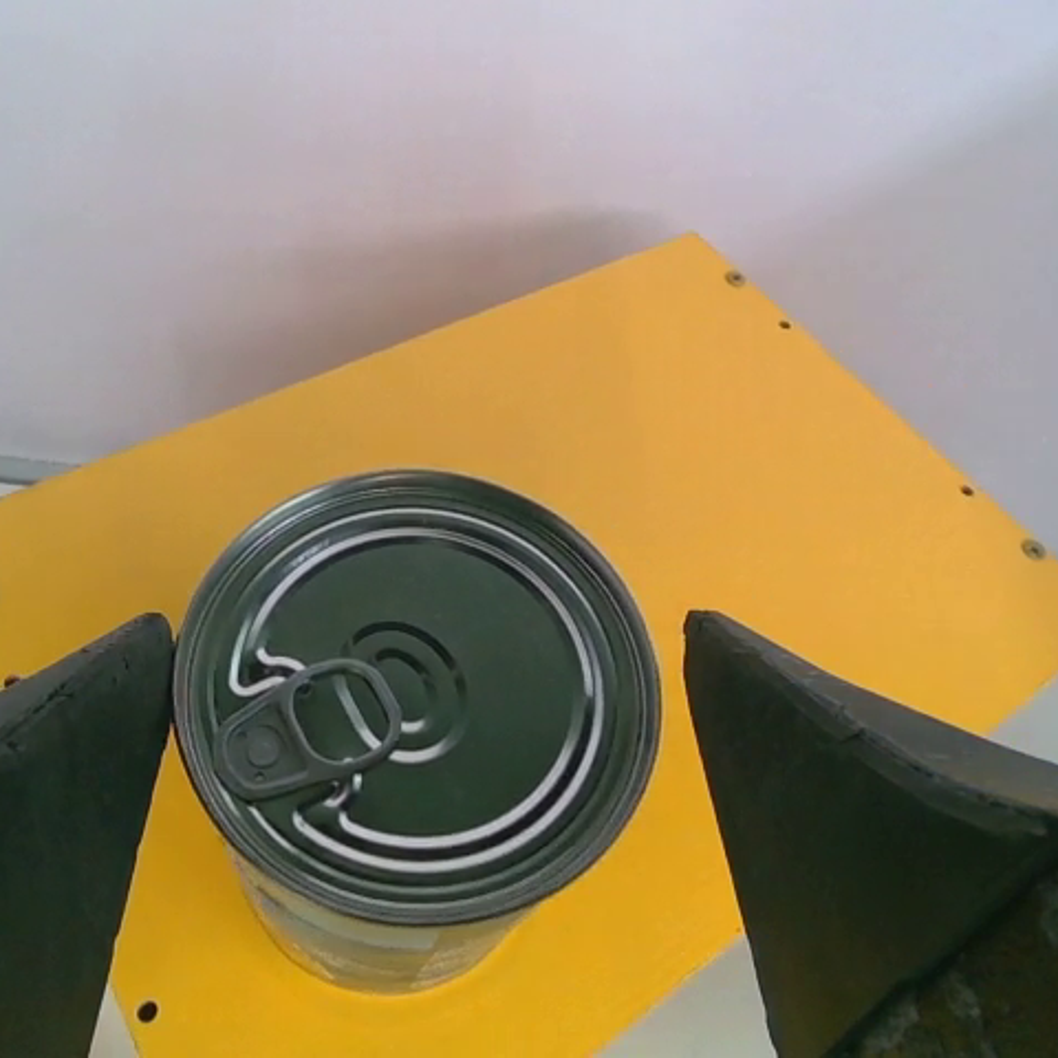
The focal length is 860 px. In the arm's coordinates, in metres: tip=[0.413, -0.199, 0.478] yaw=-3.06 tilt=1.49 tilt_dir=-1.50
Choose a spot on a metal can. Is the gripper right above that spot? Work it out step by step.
Metal can: at (417, 677)
Going straight down, the gripper lands at: (422, 661)
Gap right in the picture ≈ -0.001 m
Gap up in the picture ≈ -0.004 m
Picture right, in the arm's axes = (cos(yaw), sin(yaw)) = (cos(-3.06), sin(-3.06)) = (-0.997, -0.082)
Picture up, in the arm's axes = (-sin(yaw), cos(yaw)) = (0.082, -0.997)
Move = gap right * picture right + gap up * picture up = -0.001 * (-0.997, -0.082) + (-0.004) * (0.082, -0.997) = (0.001, 0.004) m
New position = tip + move = (0.413, -0.199) + (0.001, 0.004) = (0.414, -0.195) m
Length of the move = sqrt(0.001^2 + 0.004^2) = 0.004 m
Lined up (within 0.02 m)? 0.004 < 0.02, so yes
